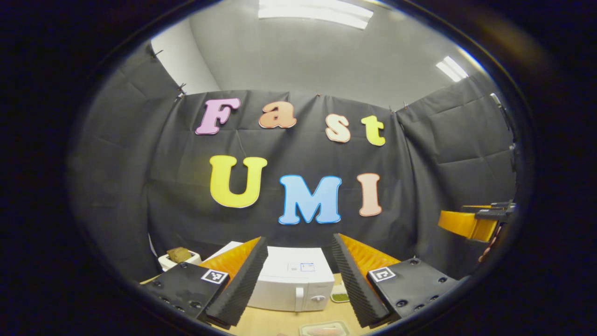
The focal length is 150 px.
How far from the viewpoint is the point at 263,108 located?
3.256 feet

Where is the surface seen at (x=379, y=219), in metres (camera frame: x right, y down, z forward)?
(0.533, 0.362, 0.838)

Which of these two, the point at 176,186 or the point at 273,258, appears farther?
the point at 176,186

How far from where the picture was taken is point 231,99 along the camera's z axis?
96.9 cm

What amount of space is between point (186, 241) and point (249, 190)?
56.6cm

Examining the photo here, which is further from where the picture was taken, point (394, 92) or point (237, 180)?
point (394, 92)

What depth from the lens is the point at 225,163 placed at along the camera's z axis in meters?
0.820

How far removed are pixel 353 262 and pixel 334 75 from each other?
2.768 metres

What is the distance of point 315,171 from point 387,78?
97.91 inches

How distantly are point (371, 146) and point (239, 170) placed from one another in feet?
3.108

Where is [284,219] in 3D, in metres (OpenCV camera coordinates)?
(-0.081, 0.304, 0.786)

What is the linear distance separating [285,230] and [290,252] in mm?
213

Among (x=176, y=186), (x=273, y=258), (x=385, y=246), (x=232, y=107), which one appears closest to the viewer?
(x=273, y=258)

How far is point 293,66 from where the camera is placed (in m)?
1.918

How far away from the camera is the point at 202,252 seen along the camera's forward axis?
61.1 centimetres

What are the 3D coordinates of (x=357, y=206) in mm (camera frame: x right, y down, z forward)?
(368, 249, 870)

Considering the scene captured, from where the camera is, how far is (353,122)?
1087mm

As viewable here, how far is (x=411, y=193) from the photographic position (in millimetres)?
838

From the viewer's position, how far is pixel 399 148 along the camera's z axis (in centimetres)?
100.5

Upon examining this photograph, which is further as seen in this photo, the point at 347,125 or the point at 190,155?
the point at 347,125

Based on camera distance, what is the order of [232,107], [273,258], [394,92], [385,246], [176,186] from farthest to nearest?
[394,92] > [232,107] > [385,246] > [176,186] > [273,258]

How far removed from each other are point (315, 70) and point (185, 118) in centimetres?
216.1

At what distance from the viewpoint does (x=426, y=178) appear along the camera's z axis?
2.497 ft
